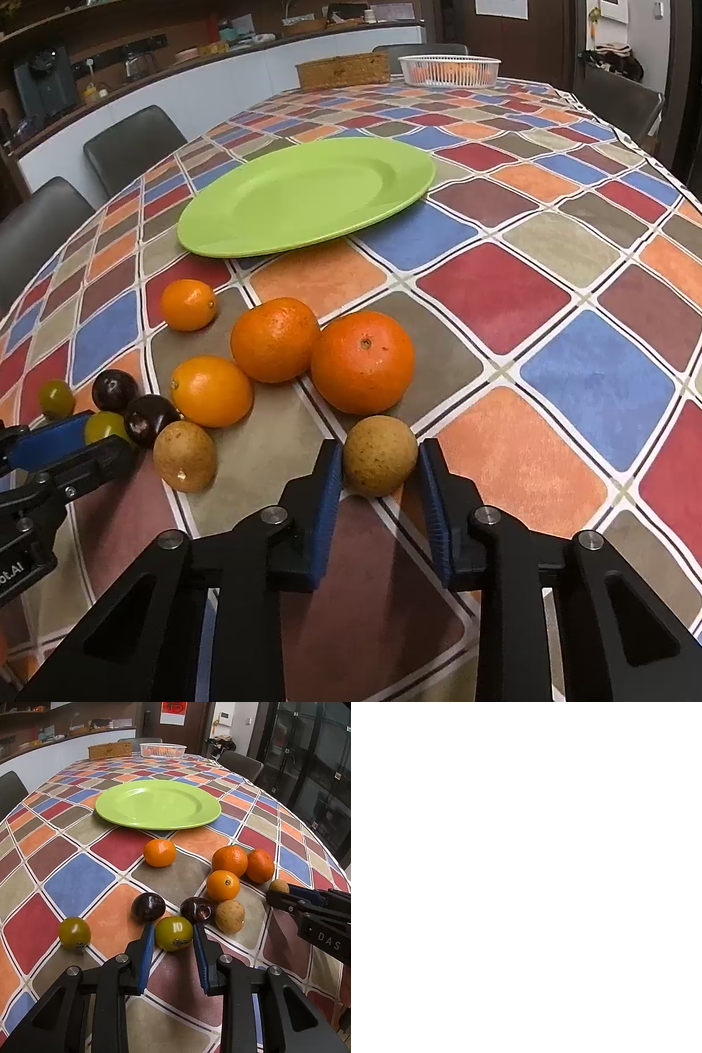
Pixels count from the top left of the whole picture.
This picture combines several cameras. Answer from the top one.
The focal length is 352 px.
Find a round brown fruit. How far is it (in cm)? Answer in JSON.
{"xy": [381, 464], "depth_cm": 11.0}
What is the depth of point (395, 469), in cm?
11.1
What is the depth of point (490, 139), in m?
0.35
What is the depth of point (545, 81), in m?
1.58
